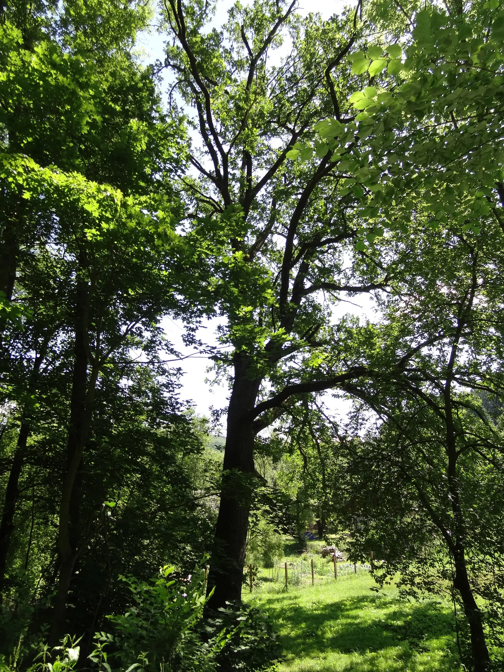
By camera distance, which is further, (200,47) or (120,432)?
(200,47)

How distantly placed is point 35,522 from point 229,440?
4.31 meters

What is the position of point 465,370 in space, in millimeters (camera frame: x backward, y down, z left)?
(-6453, 558, -3428)

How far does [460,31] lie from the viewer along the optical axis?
2.24 meters

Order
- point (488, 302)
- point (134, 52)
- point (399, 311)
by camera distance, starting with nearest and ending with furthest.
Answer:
point (488, 302) → point (399, 311) → point (134, 52)

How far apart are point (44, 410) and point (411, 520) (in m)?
4.92

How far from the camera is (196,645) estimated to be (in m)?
2.64

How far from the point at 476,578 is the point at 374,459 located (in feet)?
6.00

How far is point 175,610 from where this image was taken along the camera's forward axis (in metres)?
2.57

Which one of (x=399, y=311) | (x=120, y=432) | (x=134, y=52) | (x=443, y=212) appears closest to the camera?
(x=443, y=212)

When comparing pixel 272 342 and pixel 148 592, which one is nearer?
pixel 148 592

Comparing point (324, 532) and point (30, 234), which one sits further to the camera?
point (324, 532)

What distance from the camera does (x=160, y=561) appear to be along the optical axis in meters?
4.88

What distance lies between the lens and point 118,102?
560cm

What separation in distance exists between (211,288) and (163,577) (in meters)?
3.05

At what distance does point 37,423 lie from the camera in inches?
151

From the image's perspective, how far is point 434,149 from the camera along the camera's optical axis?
9.09 feet

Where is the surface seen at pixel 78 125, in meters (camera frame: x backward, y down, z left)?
(-4.05, -2.13, 1.75)

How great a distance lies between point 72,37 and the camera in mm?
7109

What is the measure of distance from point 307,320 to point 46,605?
23.3 feet

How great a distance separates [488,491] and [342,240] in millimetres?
5963

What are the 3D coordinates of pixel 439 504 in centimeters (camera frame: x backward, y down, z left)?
(-516, 217, -241)

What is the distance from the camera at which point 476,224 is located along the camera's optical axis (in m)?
3.39
